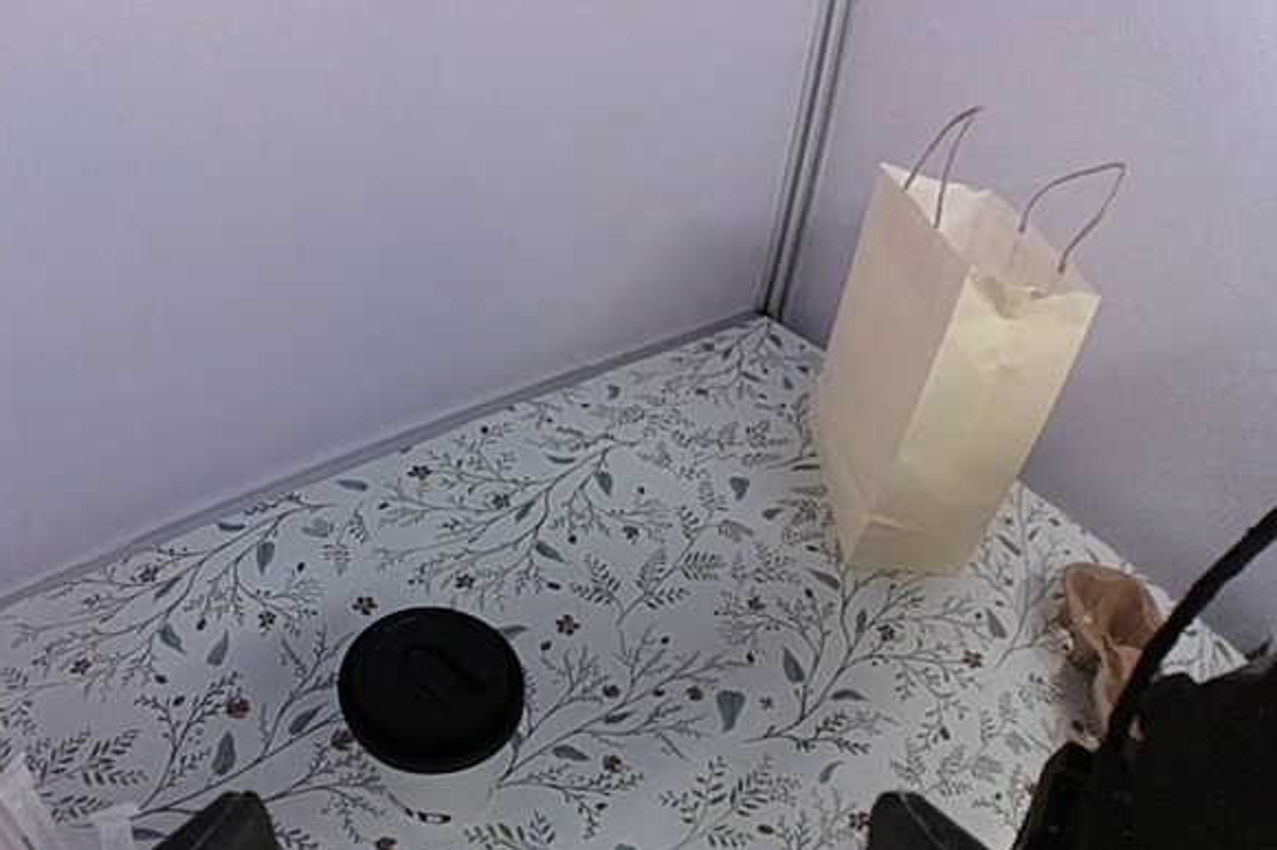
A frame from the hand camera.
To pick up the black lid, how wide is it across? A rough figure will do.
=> Something like 9 centimeters.
